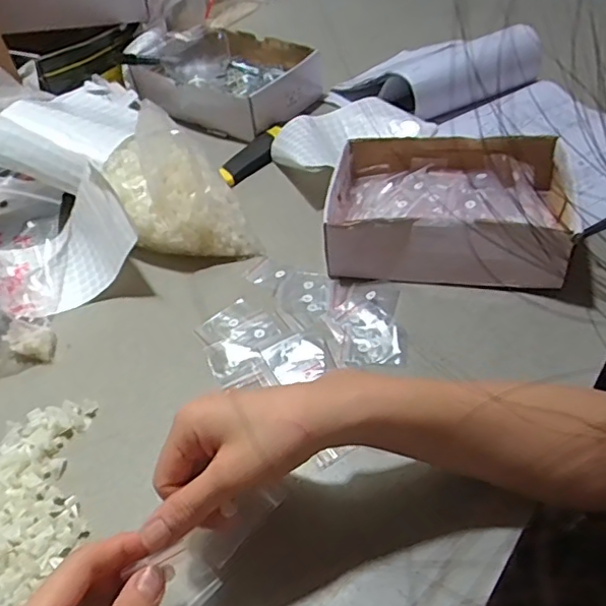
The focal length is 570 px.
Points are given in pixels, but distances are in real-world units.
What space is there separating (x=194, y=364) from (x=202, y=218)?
0.161m

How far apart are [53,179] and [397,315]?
1.312ft

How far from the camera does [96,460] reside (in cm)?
45.4

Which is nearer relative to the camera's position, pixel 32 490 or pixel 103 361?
pixel 32 490

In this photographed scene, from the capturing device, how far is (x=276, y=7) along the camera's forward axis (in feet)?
3.760

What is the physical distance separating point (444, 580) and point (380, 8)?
1.226 metres

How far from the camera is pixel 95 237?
1.986ft

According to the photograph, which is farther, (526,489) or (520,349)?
(520,349)

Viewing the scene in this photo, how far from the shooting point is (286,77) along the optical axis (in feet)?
2.609

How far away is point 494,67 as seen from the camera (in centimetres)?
79.7

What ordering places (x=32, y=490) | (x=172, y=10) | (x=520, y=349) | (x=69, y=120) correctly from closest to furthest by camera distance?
(x=32, y=490), (x=520, y=349), (x=69, y=120), (x=172, y=10)

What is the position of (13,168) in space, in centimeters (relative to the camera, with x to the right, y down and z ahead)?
(-31.8, -14.8, 62.5)

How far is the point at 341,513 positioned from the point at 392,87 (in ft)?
1.788

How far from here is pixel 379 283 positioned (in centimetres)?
55.8

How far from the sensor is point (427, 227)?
52.8 cm

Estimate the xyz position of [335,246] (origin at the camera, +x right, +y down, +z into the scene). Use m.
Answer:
(0.031, -0.054, 0.549)

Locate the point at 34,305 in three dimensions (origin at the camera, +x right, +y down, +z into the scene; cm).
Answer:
(-26.6, 0.3, 56.4)

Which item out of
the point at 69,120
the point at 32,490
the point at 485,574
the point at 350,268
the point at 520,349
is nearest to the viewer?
the point at 485,574

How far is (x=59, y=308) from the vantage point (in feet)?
1.891

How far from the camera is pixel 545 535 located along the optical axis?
0.505 meters

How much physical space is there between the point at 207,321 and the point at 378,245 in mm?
179

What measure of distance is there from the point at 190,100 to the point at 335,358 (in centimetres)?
47.7
